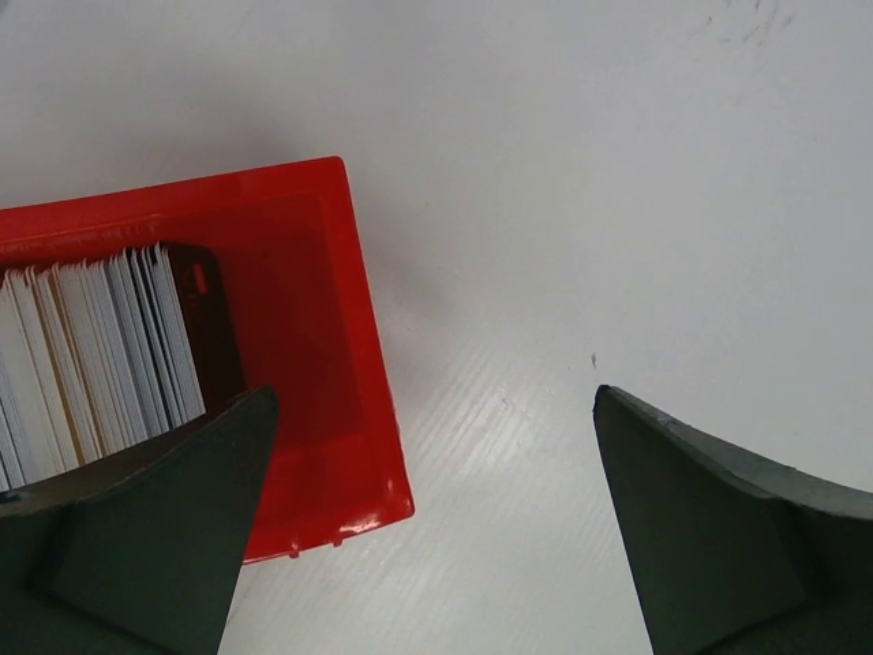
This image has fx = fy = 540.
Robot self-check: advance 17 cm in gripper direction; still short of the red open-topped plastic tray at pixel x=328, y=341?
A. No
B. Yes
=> A
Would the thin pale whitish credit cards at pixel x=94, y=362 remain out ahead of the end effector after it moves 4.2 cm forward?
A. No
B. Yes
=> A
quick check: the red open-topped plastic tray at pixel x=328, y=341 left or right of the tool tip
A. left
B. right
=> A
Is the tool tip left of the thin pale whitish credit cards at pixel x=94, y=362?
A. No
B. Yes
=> A
